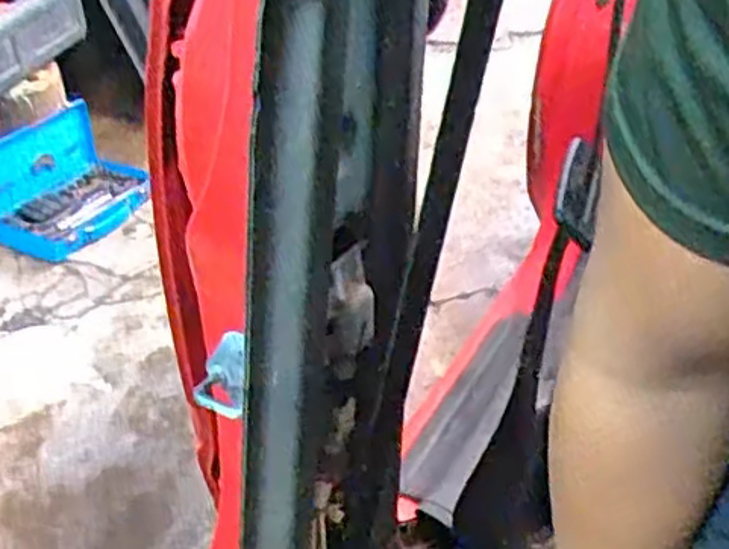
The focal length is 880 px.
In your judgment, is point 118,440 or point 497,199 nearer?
point 118,440

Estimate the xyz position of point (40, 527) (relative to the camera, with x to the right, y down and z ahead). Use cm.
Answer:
(-42.9, 33.3, 113.6)

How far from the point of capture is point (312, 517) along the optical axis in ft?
1.787

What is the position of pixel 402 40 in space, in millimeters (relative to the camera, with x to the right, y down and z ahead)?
(19, -120, 459)

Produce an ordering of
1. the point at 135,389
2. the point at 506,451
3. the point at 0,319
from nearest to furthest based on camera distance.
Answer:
the point at 506,451 → the point at 135,389 → the point at 0,319

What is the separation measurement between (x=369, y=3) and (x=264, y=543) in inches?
12.56

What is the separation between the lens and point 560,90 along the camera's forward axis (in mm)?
1190

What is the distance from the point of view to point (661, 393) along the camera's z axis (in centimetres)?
39.9

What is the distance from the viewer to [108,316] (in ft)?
4.796

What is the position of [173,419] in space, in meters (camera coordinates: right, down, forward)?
(-0.283, 0.215, 1.290)

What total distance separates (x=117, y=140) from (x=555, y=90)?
4.527 ft

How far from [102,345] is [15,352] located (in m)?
0.147

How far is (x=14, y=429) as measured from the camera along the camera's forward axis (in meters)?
1.256

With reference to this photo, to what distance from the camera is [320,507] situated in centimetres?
54.7

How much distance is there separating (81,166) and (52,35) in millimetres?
271

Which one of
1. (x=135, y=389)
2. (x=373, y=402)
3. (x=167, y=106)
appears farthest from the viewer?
(x=135, y=389)

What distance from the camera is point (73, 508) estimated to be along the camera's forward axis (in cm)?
115.7

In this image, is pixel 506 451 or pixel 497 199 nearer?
pixel 506 451

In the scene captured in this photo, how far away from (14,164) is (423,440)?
3.536ft

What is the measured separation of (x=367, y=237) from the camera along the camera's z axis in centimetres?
50.5

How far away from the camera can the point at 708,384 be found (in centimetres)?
39.6

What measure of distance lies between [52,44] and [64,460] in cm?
96.2

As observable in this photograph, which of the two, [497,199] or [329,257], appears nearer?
[329,257]
